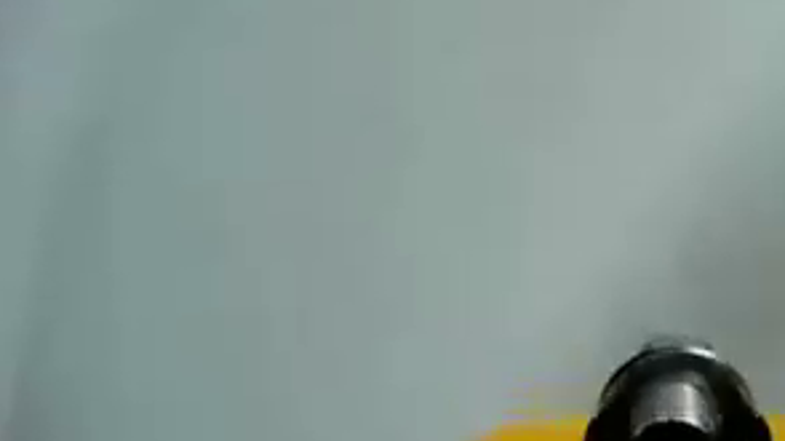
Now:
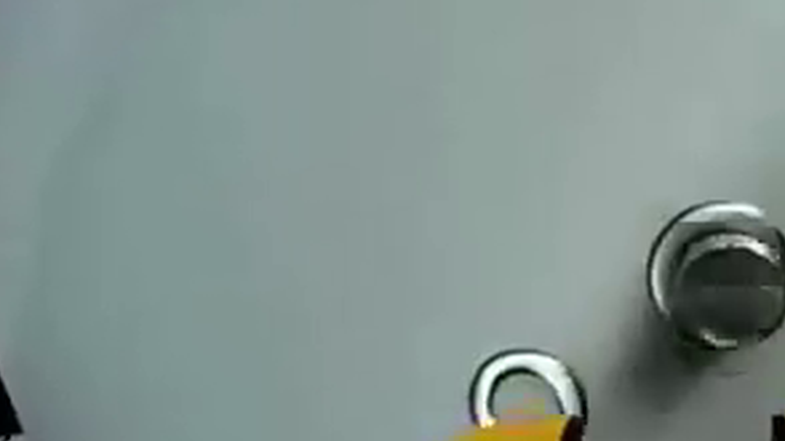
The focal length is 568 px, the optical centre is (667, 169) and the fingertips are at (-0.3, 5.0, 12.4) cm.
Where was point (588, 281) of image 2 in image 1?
[560, 345]
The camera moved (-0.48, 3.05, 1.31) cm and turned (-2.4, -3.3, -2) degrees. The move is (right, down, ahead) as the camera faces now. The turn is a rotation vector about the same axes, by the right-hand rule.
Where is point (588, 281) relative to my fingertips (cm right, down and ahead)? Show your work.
In image 1: (560, 345)
Lens distortion: too large to triangulate
Depth by eye ≈ 15.7 cm
Right of the camera = (x - centre x) · depth / focal length = (588 - 667) · 15.7 / 568 = -2.2 cm
Down from the camera = (y - centre y) · depth / focal length = (281 - 169) · 15.7 / 568 = 3.1 cm
Offset = (right, down, depth) - fingertips = (-2.2, 3.1, 15.7) - (-0.3, 5.0, 12.4) = (-1.9, -1.9, 3.3) cm
Would closing now pinch that exact spot? no
